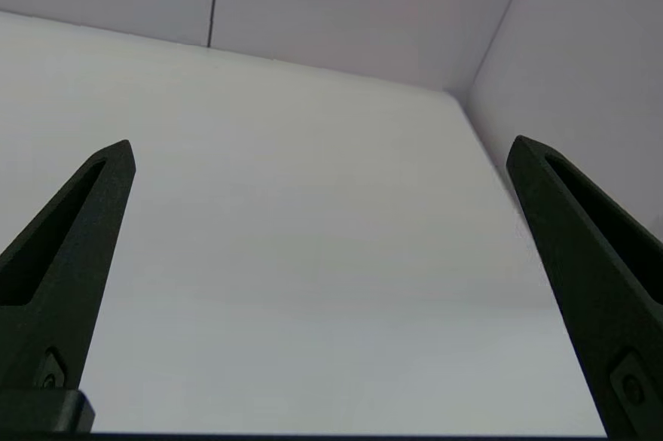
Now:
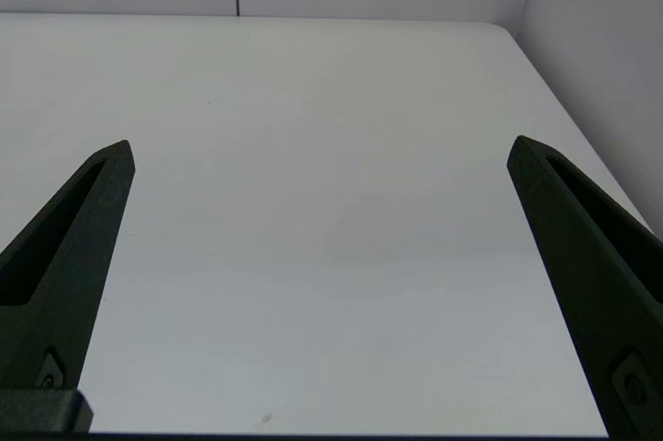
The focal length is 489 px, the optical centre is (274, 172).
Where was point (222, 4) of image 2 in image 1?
[193, 32]
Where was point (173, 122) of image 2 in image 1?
[133, 141]
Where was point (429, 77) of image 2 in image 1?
[383, 131]
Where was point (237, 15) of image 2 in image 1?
[207, 46]
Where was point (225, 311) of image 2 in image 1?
[165, 336]
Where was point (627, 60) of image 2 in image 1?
[557, 141]
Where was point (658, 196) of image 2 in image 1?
hidden
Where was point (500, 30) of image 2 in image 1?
[450, 98]
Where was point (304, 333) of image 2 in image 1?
[241, 364]
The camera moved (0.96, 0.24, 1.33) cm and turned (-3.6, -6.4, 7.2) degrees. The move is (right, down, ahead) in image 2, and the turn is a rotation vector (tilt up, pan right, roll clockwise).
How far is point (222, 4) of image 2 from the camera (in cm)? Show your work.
In image 1: (193, 32)
Lens distortion: small
Corrected for the turn = (193, 32) rotated by (3.6, 6.4, -7.2) degrees = (228, 8)
Parallax in x = 228 - 222 = 6 px, too small to triangulate
Depth: about 65.9 cm
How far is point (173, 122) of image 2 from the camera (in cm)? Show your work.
In image 1: (133, 141)
Lens distortion: small
Corrected for the turn = (133, 141) rotated by (3.6, 6.4, -7.2) degrees = (185, 125)
Parallax in x = 185 - 173 = 12 px
Pixels from centre = 185 - 274 = -89 px
Depth = (focal length * move right - pixels from centre * move ahead) / parallax = (489 * 0.96 - (-89) * 1.33) / 12 = (469.44 - (-118.37)) / 12 = 587.81 / 12 = 49.0 cm
